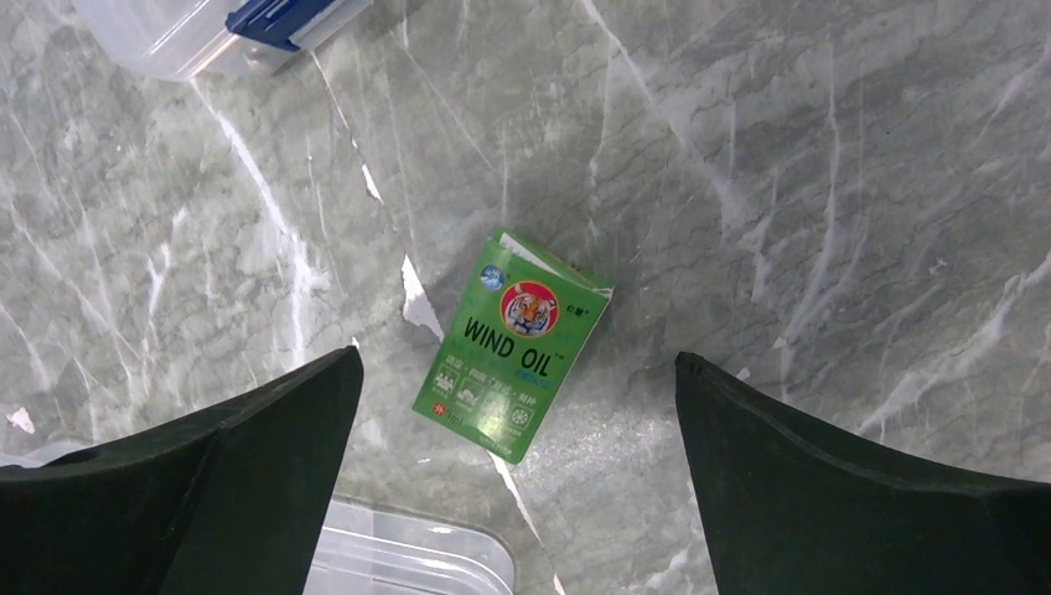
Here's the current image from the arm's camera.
Q: What would a ruler say the green packet seen at 534,303 is, lengthwise?
A: Roughly 0.057m at its longest.
Q: Camera-to-green packet seen at 534,303 range?
A: Its depth is about 0.137m.
Q: Before the grasp: does the green packet seen at 534,303 fit within a 0.076m grip aperture? (yes/no)
A: Yes.
